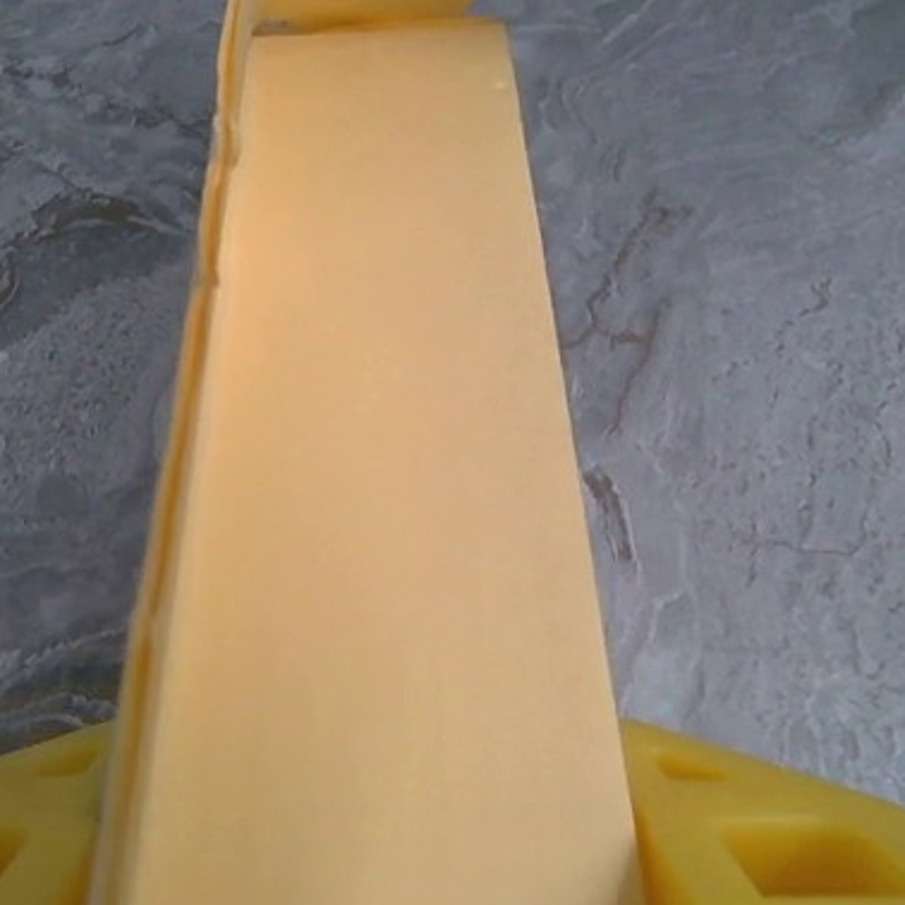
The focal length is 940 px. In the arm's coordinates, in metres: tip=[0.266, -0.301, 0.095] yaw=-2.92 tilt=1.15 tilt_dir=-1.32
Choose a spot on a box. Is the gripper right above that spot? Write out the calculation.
Box: at (374, 465)
Going straight down, the gripper lands at: (374, 773)
Error right in the image ≈ 0.002 m
Error up in the image ≈ 0.018 m
Image right, in the arm's axes = (cos(yaw), sin(yaw)) = (cos(-2.92), sin(-2.92)) = (-0.976, -0.220)
Image up, in the arm's axes = (-sin(yaw), cos(yaw)) = (0.220, -0.976)
Move = error right × image right + error up × image up = 0.002 × (-0.976, -0.220) + 0.018 × (0.220, -0.976) = (0.002, -0.018) m
Goal = tip + move = (0.266, -0.301) + (0.002, -0.018) = (0.268, -0.319) m
Distance to move = √(0.002² + (-0.018)²) = 0.018 m
Lined up (within 0.02 m)? 0.018 < 0.02, so yes
